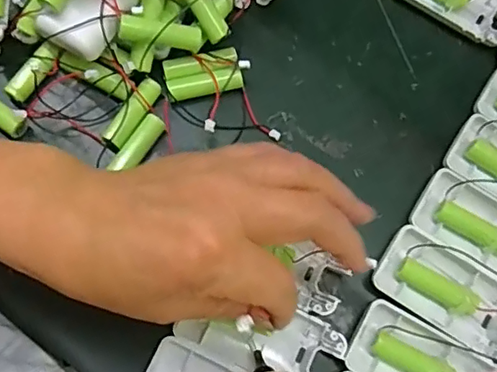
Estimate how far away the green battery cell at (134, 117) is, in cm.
34.0
